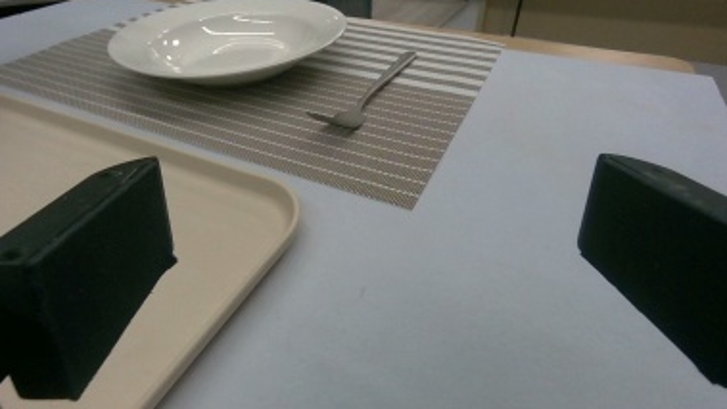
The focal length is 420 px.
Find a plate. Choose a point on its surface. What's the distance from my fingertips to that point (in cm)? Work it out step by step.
Where the fingertips would meet: at (377, 202), depth ≈ 11.2 cm
Plate: at (227, 37), depth ≈ 43.9 cm
Forward = object depth - fingertip depth = 43.9 - 11.2 = 32.7 cm
Right of the fingertips ≈ -13.3 cm
Down from the fingertips ≈ -15.5 cm
Total distance = √(forward² + right² + down²) = √(32.7² + (-13.3)² + (-15.5)²) = 38.6 cm
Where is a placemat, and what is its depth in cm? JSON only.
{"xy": [256, 116], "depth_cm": 32.4}
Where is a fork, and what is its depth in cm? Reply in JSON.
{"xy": [388, 73], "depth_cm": 37.4}
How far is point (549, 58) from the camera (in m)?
0.401
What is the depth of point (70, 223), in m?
0.060
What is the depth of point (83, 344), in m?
0.061
